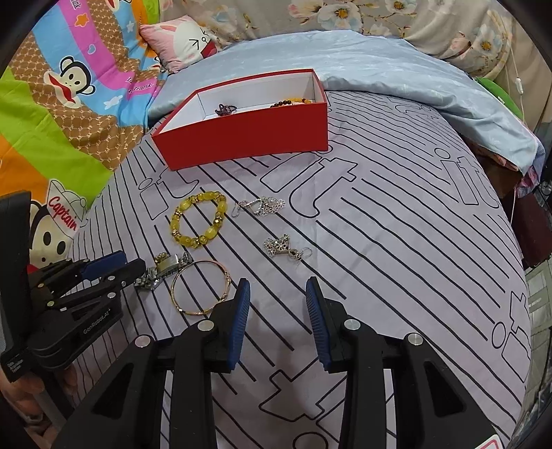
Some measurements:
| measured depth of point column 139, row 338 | 6.3 cm |
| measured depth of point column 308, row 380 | 12.5 cm |
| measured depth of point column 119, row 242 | 22.9 cm |
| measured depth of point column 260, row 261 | 18.5 cm |
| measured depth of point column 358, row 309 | 14.8 cm |
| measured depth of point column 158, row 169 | 29.9 cm |
